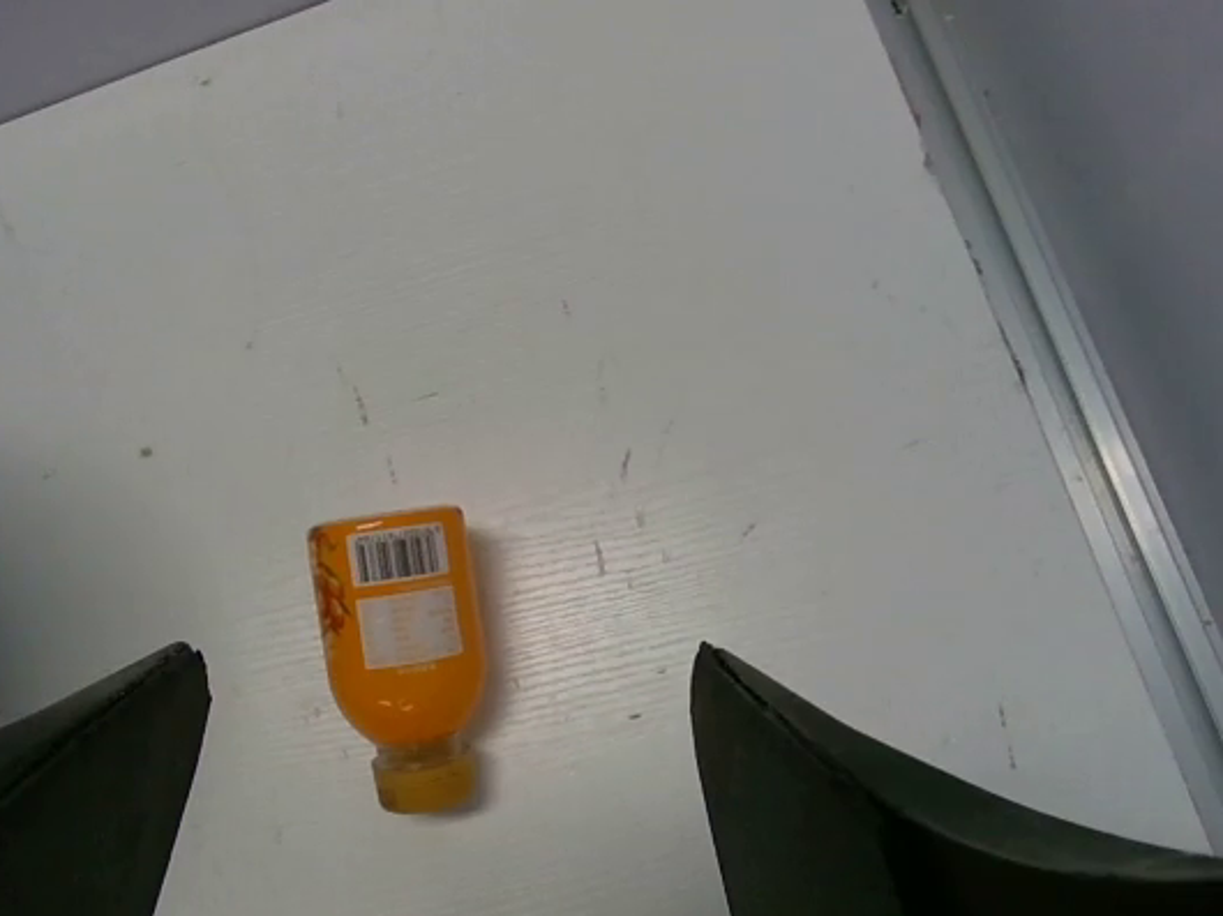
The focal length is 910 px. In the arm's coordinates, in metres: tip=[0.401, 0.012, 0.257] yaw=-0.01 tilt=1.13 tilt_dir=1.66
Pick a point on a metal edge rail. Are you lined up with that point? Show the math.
Metal edge rail: at (1053, 372)
Going straight down, the gripper lands at: (590, 735)
Offset right in the image ≈ 0.200 m
Offset up in the image ≈ 0.152 m
Image right, in the arm's axes = (cos(yaw), sin(yaw)) = (cos(-0.01), sin(-0.01)) = (1.000, -0.010)
Image up, in the arm's axes = (-sin(yaw), cos(yaw)) = (0.010, 1.000)
Move = offset right × image right + offset up × image up = 0.200 × (1.000, -0.010) + 0.152 × (0.010, 1.000) = (0.202, 0.150) m
Goal = tip + move = (0.401, 0.012) + (0.202, 0.150) = (0.603, 0.162) m
Length of the move = √(0.202² + 0.150²) = 0.252 m
Lined up (within 0.02 m)? 0.252 ≥ 0.02, so no
